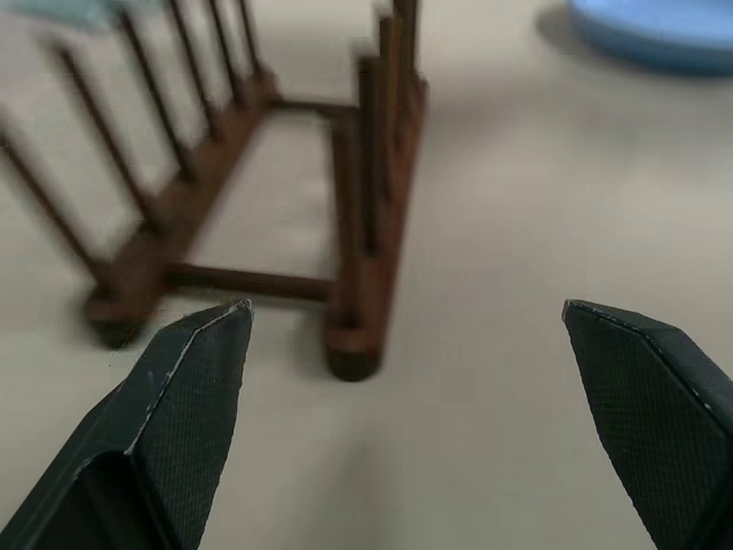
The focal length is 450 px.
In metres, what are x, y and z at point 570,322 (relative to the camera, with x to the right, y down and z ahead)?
(0.044, 0.010, 0.099)

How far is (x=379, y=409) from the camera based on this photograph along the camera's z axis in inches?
5.92

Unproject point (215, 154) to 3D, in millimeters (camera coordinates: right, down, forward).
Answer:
(-81, -66, 240)

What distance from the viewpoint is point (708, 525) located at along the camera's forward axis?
0.201 feet

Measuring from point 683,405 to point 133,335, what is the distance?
17.8 cm

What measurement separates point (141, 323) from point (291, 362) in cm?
6.5

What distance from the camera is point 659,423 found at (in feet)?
0.228

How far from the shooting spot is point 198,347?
7.5 centimetres

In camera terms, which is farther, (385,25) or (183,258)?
(183,258)

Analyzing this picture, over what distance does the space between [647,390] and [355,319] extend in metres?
0.095

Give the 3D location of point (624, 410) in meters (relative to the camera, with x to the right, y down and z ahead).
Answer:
(0.045, 0.023, 0.079)

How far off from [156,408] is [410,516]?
9.2 centimetres

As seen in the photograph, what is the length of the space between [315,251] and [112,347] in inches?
3.53

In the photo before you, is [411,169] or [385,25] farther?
[411,169]

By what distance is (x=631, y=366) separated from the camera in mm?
77

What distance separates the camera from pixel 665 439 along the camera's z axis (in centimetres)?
6.8

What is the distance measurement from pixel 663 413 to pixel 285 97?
0.958 feet

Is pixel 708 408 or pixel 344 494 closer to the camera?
pixel 708 408

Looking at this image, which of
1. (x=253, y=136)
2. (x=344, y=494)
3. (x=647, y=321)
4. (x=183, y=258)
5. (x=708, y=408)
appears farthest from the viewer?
(x=253, y=136)

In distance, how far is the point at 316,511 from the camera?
0.418 feet

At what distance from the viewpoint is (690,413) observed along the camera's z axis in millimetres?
63

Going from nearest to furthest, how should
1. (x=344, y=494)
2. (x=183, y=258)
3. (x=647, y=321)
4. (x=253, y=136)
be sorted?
(x=647, y=321) < (x=344, y=494) < (x=183, y=258) < (x=253, y=136)

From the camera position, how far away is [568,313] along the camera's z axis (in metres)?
0.099
